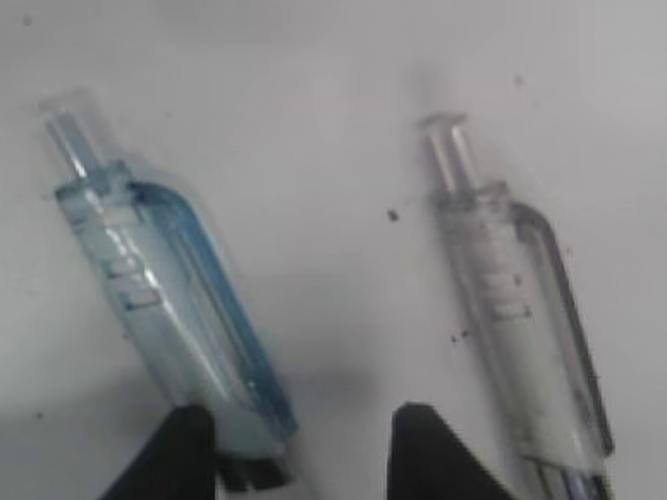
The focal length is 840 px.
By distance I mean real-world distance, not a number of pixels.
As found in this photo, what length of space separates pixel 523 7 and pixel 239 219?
0.051 metres

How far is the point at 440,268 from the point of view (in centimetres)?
12.9

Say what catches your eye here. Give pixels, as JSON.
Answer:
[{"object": "blue-clipped clear plastic pen", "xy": [186, 387]}, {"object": "grey-tinted clear pen", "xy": [526, 334]}]

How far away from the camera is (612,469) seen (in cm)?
13.9

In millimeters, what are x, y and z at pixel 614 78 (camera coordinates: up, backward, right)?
(26, -129, 42)

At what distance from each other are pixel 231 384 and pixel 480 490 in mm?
42

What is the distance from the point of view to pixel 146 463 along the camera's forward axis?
99 millimetres

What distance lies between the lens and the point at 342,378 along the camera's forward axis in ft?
0.422

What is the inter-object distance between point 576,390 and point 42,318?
7.9 centimetres

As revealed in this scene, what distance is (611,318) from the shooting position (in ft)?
0.444

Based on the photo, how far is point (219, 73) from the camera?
0.118 m

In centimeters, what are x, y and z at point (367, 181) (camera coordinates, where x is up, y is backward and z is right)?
(1.0, -12.5, 0.5)

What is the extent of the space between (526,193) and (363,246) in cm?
2.6

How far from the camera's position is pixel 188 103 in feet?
0.388

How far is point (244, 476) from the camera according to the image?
121 mm
